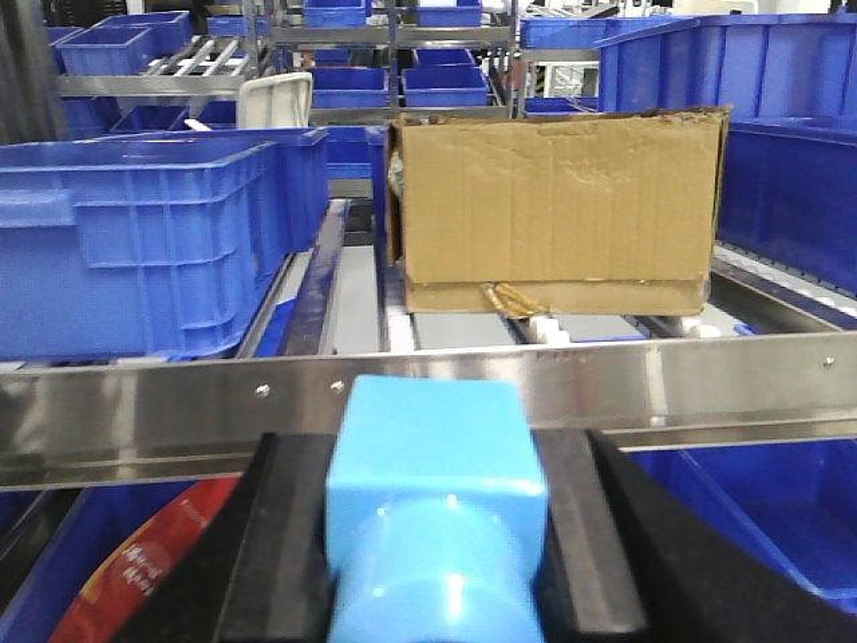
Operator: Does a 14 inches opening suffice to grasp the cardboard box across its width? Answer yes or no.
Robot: Yes
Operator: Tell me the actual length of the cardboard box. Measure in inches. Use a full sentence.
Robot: From one end to the other, the cardboard box is roughly 12.8 inches.
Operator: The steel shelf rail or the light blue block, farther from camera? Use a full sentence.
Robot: Between the steel shelf rail and the light blue block, the object deeper in the scene is the steel shelf rail.
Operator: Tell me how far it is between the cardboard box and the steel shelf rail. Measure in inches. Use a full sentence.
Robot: The straight-line distance between the cardboard box and the steel shelf rail is 8.3 inches.
